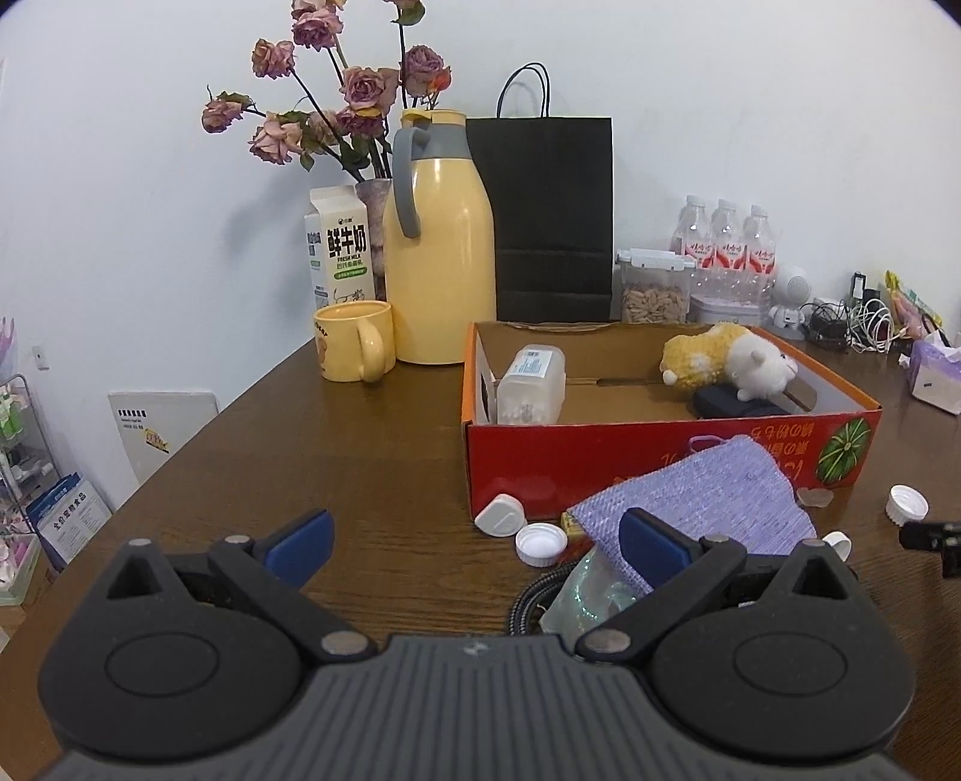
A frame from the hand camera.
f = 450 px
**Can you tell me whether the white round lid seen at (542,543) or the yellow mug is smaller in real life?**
The white round lid.

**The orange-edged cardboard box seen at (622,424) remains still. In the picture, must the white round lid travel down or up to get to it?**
Up.

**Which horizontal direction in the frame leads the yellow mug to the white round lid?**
Right.

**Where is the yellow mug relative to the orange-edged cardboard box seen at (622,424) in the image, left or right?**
Left.

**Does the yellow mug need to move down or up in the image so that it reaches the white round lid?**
Down.

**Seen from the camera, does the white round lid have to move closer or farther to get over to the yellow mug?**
Farther.

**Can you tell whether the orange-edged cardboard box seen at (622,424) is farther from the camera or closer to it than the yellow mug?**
Closer.

